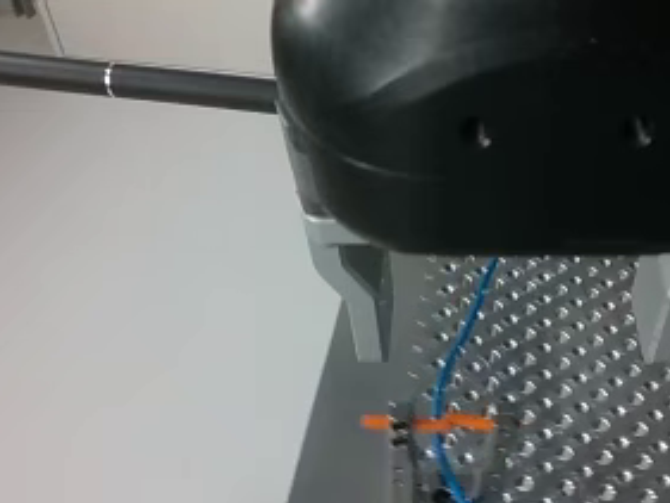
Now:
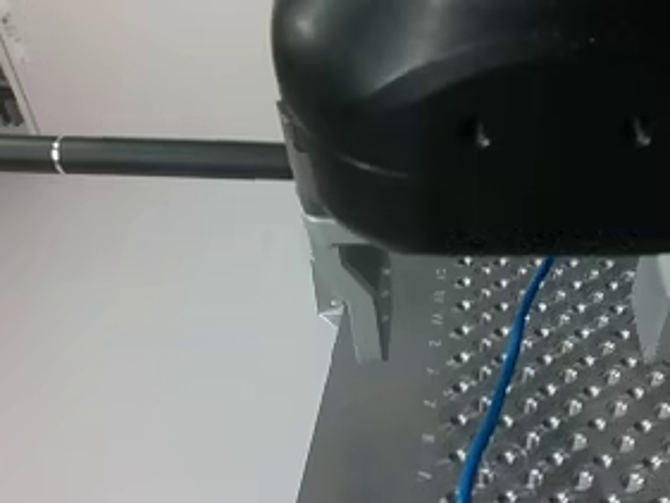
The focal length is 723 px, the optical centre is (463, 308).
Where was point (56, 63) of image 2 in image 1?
out of view
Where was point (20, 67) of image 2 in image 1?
out of view
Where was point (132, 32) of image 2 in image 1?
out of view
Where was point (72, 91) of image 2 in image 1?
out of view
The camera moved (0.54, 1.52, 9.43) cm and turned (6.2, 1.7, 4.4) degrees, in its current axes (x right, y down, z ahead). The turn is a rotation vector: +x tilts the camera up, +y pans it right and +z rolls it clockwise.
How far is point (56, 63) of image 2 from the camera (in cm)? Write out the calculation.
In image 1: out of view, so can't triangulate
Estimated depth ≈ 165.4 cm
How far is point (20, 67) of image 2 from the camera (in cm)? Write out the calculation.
In image 1: out of view, so can't triangulate
Estimated depth ≈ 166.2 cm
